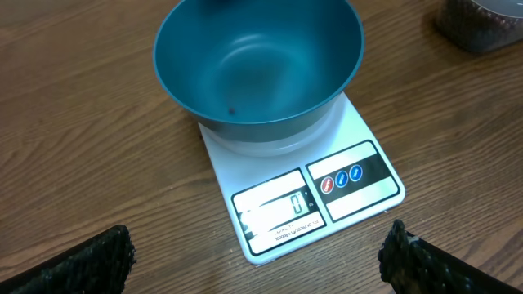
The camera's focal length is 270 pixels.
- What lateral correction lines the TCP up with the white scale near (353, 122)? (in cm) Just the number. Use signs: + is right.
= 8.8
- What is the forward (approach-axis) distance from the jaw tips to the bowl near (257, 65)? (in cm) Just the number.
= 22.1
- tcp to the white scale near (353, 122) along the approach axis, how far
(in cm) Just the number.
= 17.1
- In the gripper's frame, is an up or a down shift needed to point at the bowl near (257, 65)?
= up
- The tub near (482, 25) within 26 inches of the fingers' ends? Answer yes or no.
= Yes.
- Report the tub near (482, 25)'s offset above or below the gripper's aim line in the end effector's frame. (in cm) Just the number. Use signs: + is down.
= -6.6
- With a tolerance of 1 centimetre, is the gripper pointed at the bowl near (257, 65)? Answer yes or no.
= No.
